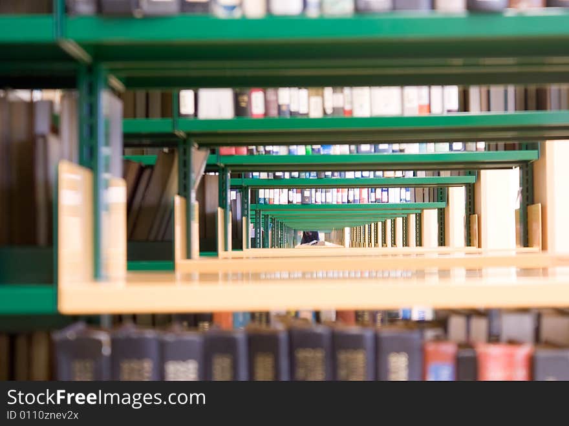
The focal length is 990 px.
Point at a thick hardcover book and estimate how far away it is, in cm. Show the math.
Position in the image: (81, 353)
Opposite edges: (52, 337), (110, 368)
Apparent size = √((110 - 52)² + (368 - 337)²) = 66 px
Real size ≈ 8.1 cm
Depth = focal length · real size / apparent size = 990 · 8.1 / 66 = 121.5 cm
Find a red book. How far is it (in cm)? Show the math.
Position in the image: (504, 361)
Opposite edges: (478, 361), (531, 362)
Apparent size = √((531 - 478)² + (362 - 361)²) = 53 px
Real size ≈ 6.6 cm
Depth = focal length · real size / apparent size = 990 · 6.6 / 53 = 123.3 cm
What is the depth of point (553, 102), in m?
1.804
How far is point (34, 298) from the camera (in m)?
1.219
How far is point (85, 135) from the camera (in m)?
1.262
